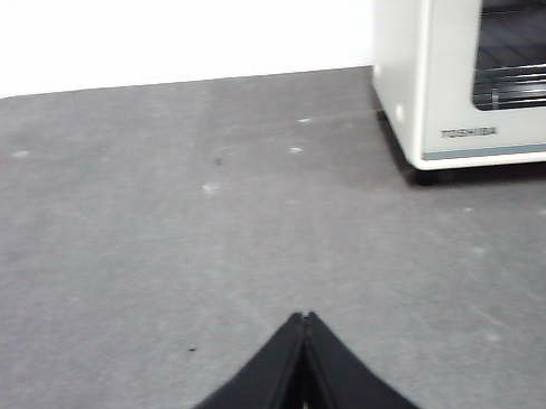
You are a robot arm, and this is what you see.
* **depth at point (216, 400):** 86 mm
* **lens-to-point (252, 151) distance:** 508 mm
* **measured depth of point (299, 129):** 549 mm
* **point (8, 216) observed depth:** 438 mm
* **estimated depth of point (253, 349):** 283 mm
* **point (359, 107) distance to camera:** 590 mm
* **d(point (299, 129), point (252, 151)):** 70 mm
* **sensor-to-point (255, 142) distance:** 527 mm
